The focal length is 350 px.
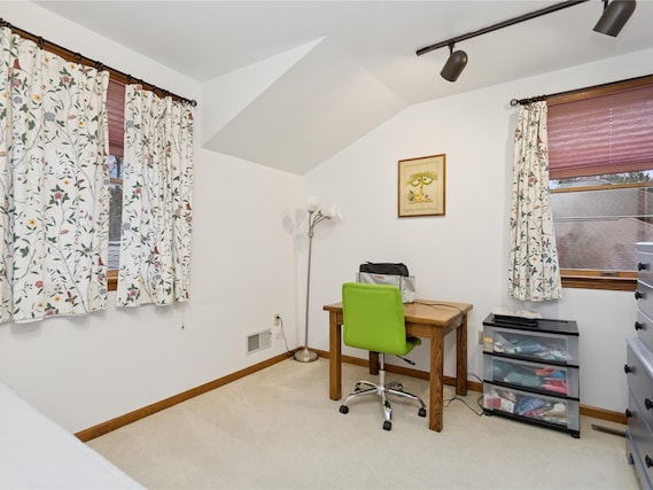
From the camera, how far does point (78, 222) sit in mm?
1992

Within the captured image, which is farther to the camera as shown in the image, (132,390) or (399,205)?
(399,205)

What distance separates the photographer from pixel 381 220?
11.4 ft

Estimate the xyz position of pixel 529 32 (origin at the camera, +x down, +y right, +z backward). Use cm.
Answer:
(-132, 126, -224)

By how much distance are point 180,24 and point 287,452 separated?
2.62 meters

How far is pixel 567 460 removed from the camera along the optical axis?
205cm

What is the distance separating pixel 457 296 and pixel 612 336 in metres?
1.05

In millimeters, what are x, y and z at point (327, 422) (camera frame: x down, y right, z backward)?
(1213, 5, -2397)

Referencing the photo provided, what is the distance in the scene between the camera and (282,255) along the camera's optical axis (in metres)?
3.72

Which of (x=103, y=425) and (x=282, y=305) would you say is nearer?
(x=103, y=425)

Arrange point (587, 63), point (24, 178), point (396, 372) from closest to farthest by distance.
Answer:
point (24, 178) → point (587, 63) → point (396, 372)

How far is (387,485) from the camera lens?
70.8 inches

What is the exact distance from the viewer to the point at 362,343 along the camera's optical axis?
8.35 ft

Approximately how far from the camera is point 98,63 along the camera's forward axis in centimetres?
209

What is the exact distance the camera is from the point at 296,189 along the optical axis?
3.88m

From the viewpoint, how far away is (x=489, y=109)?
2985 mm

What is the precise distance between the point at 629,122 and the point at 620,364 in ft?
5.53

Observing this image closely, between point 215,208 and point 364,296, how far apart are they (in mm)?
1462

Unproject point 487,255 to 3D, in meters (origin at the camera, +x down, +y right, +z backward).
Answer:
(0.09, 1.34, -2.99)

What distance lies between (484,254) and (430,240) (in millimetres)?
462

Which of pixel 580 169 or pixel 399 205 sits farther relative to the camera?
pixel 399 205

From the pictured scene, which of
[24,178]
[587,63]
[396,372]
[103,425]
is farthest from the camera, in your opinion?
[396,372]

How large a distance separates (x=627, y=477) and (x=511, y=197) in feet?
6.07
